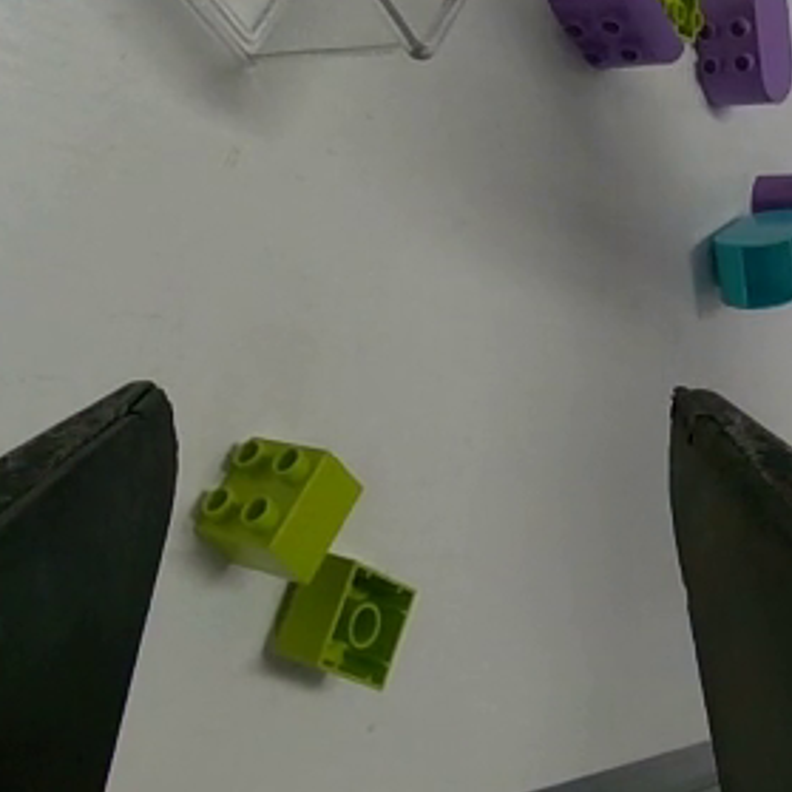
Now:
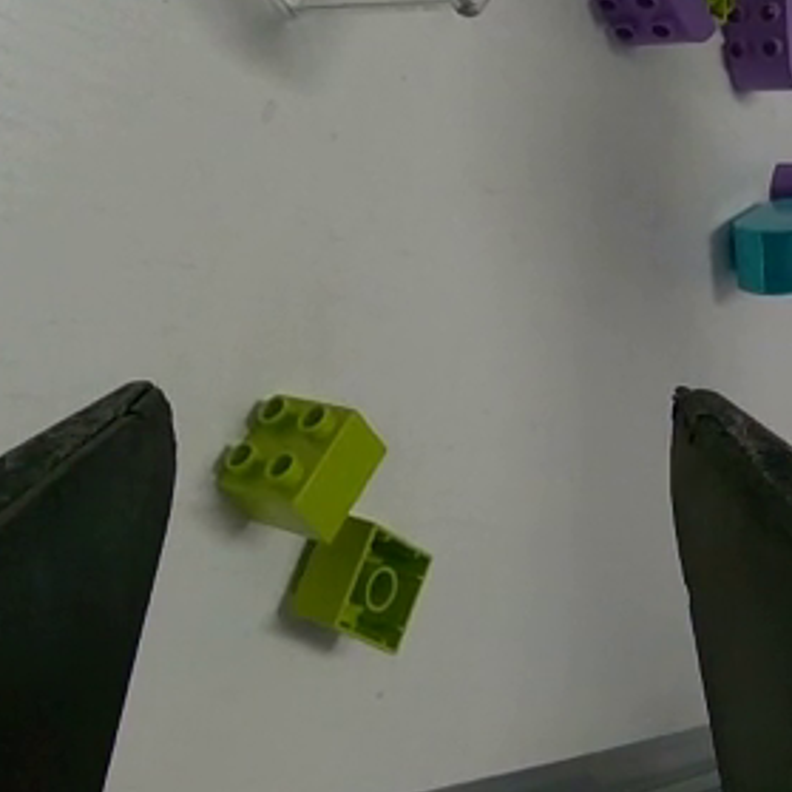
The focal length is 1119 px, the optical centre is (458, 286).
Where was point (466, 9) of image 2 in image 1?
[419, 53]
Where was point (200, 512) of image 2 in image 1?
[180, 556]
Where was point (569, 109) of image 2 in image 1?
[539, 136]
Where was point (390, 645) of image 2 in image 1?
[376, 681]
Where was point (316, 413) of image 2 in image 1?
[290, 455]
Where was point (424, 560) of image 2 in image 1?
[407, 595]
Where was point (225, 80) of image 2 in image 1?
[187, 131]
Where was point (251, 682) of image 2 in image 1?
[238, 724]
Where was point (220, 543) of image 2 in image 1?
[200, 587]
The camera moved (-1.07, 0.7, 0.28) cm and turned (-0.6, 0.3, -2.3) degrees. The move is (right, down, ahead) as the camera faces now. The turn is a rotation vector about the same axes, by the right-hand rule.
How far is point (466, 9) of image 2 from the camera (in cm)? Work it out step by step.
In image 1: (419, 53)
Lens distortion: small
Corrected for the turn = (419, 53) rotated by (0.6, -0.3, 2.3) degrees = (423, 39)
Disparity in x = 423 - 466 = -43 px
Pixels from centre = 423 - 458 = -35 px
Depth = (focal length · move right - pixels from centre · move ahead) / disparity = (1119 · (-1.07) - (-35) · 0.28) / (-43) = (-1197.33 - (-9.8)) / (-43) = -1187.53 / (-43) = 27.6 cm
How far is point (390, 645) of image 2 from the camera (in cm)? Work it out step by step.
In image 1: (376, 681)
Lens distortion: small
Corrected for the turn = (376, 681) rotated by (0.6, -0.3, 2.3) degrees = (355, 664)
Disparity in x = 355 - 390 = -35 px
Pixels from centre = 355 - 458 = -103 px
Depth = (focal length · move right - pixels from centre · move ahead) / disparity = (1119 · (-1.07) - (-103) · 0.28) / (-35) = (-1197.33 - (-28.84)) / (-35) = -1168.49 / (-35) = 33.4 cm
